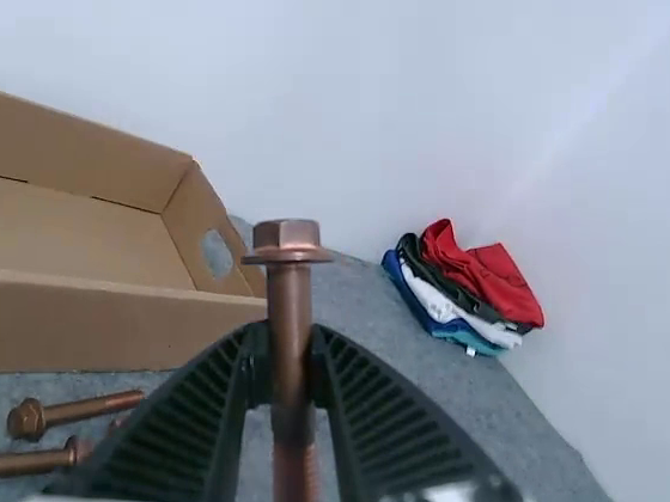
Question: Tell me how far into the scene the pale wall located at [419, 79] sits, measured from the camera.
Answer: About 58 cm.

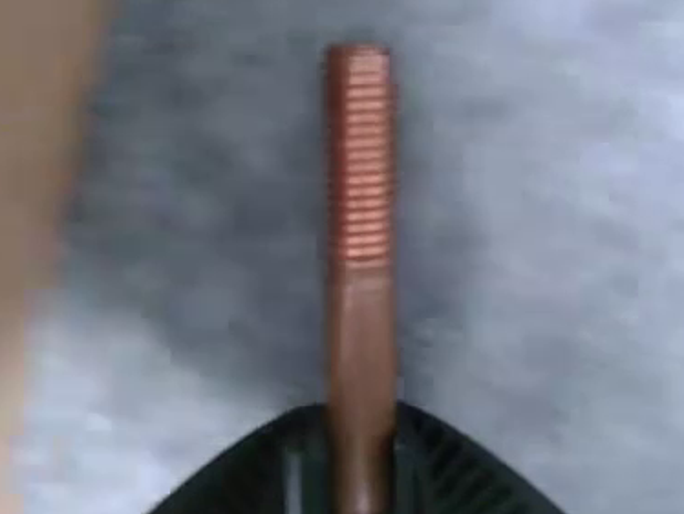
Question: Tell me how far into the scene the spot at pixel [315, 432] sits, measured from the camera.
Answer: About 11 cm.

